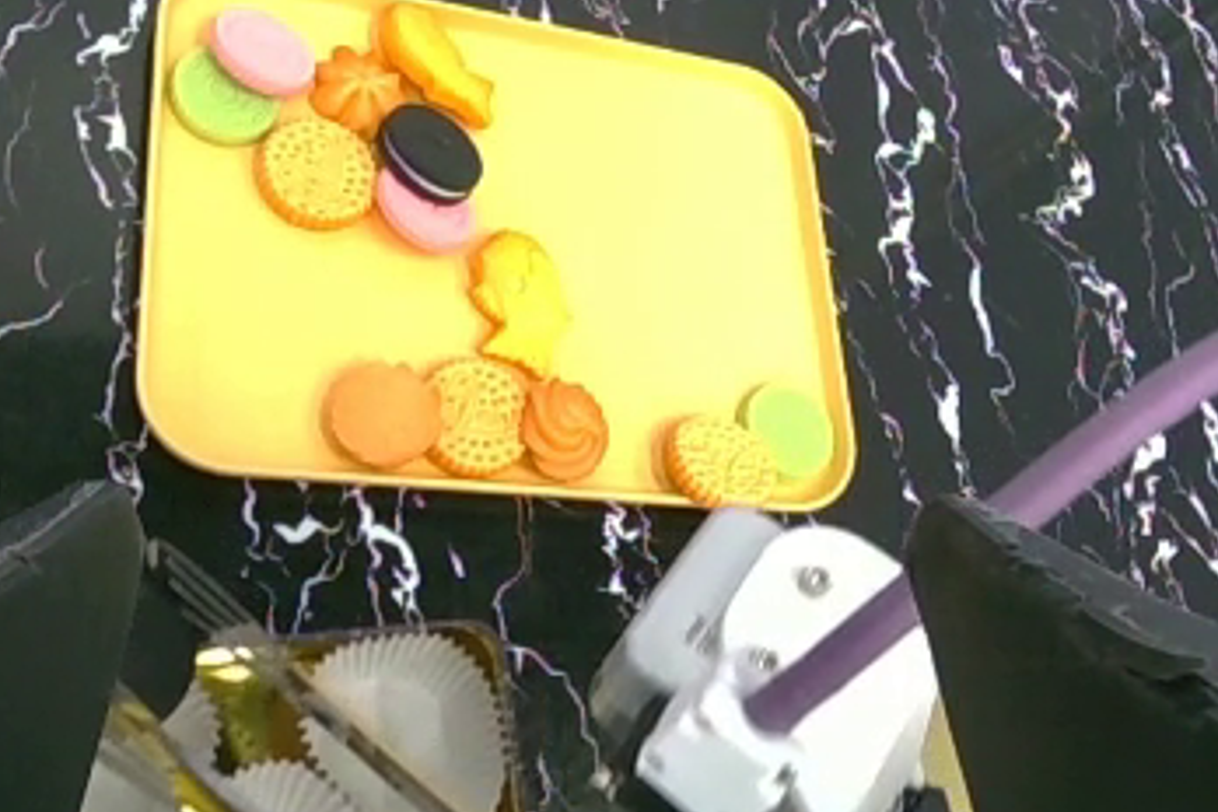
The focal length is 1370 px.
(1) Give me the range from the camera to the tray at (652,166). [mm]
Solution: 627 millimetres, roughly.
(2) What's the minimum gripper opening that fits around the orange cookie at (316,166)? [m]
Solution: About 0.046 metres, judging by the image.
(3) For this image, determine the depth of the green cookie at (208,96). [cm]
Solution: About 53.7 centimetres.
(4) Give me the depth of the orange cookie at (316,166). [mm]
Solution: About 541 millimetres from the camera.
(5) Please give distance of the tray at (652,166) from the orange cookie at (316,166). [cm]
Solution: I get 16.4 centimetres.
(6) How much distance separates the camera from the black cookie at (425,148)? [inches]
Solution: About 21.8 inches from the camera.
